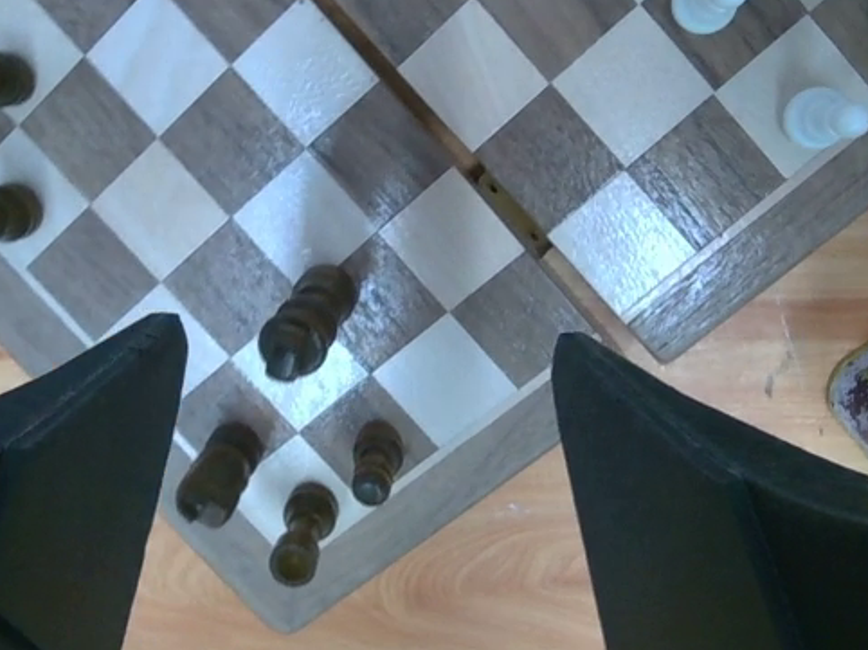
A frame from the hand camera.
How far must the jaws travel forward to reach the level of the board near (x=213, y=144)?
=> 8.0 cm
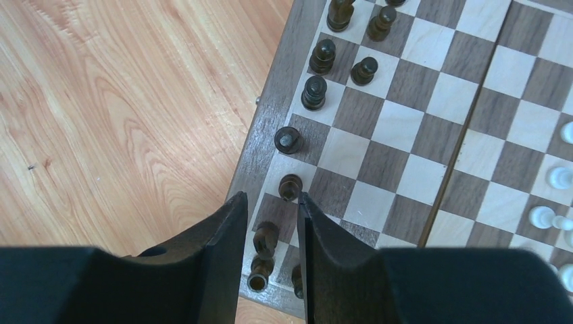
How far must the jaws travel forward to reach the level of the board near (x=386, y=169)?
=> 4.9 cm
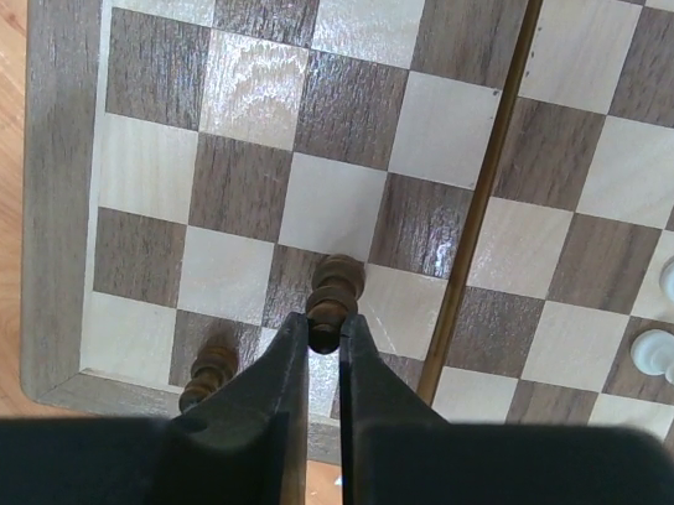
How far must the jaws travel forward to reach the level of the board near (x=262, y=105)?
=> 5.8 cm
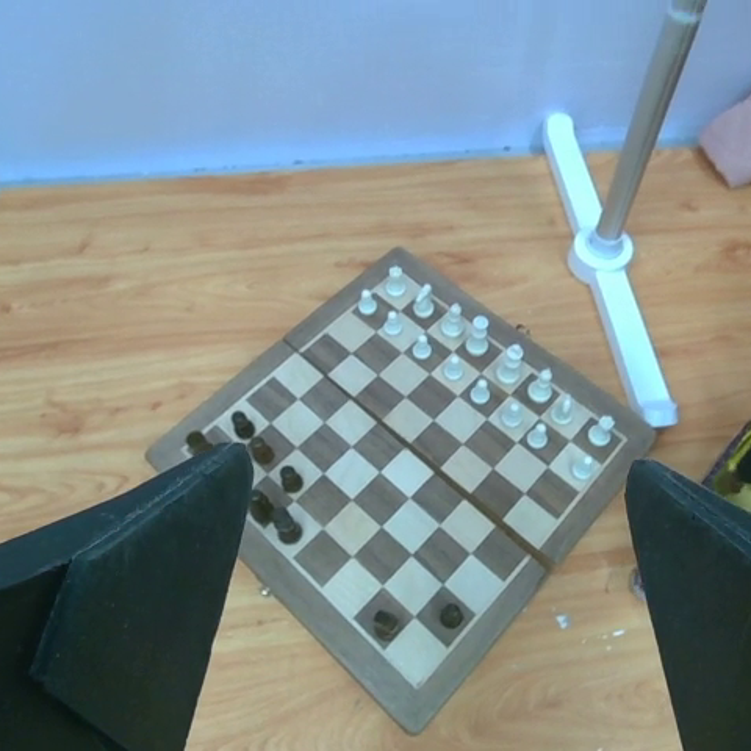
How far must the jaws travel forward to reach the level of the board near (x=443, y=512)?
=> 16.7 cm
